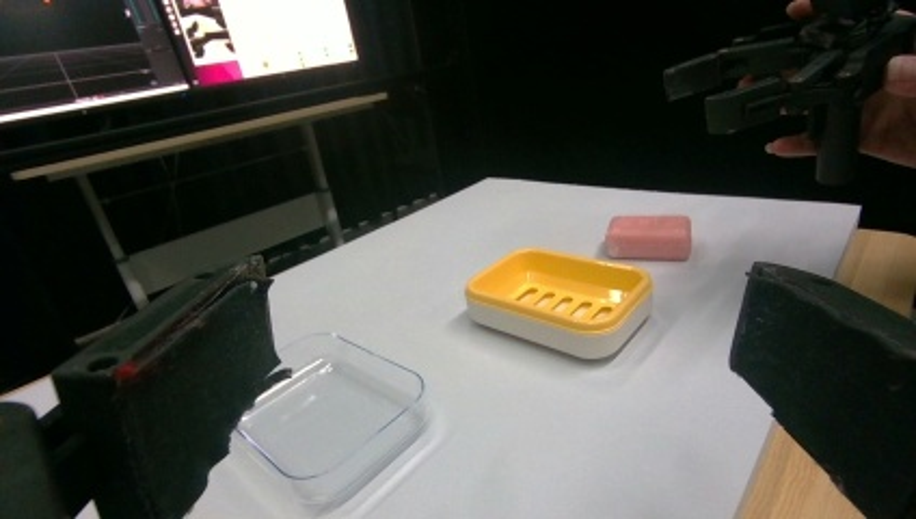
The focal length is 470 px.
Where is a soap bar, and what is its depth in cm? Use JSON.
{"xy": [651, 236], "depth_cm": 43.9}
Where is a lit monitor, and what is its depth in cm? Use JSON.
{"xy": [260, 35], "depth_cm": 165.2}
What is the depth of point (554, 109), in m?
1.249
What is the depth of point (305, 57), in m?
1.762
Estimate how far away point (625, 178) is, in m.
1.123
